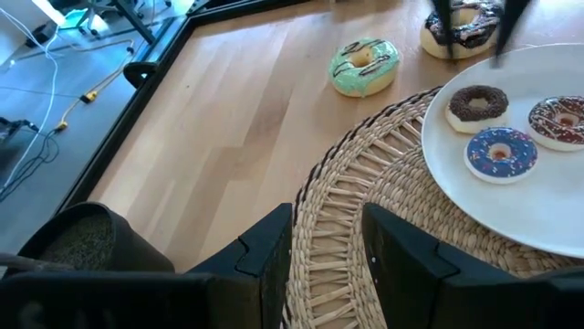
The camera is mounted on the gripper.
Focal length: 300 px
Between the white plate and the mint-green iced donut, the nearer to the camera turns out to be the white plate.
The mint-green iced donut measures 8.3 cm across.
In camera coordinates, the round woven straw mat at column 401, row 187 has a depth of 27.2 cm.
